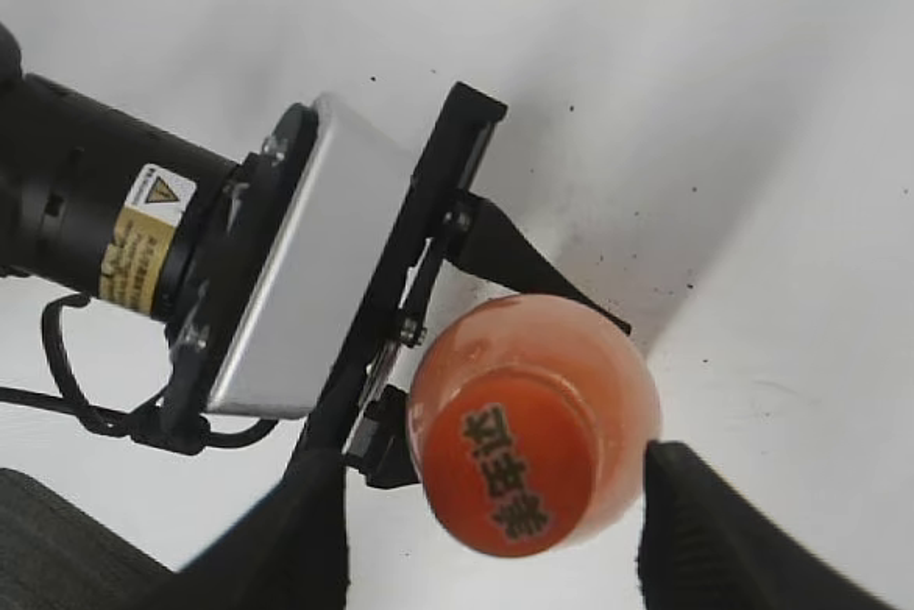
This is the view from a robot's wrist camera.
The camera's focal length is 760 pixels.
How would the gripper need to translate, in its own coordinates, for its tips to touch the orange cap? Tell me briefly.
Roughly 0.1 inches right, 0.3 inches up and 0.2 inches forward.

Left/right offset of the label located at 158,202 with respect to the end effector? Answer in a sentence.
It comes to 3.6 inches left.

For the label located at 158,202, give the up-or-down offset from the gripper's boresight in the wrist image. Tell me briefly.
0.8 inches up in the tool frame.

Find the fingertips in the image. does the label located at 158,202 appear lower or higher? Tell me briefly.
In the image, the label located at 158,202 appears higher than the fingertips.

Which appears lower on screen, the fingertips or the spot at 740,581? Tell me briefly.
In the image, the spot at 740,581 appears lower than the fingertips.

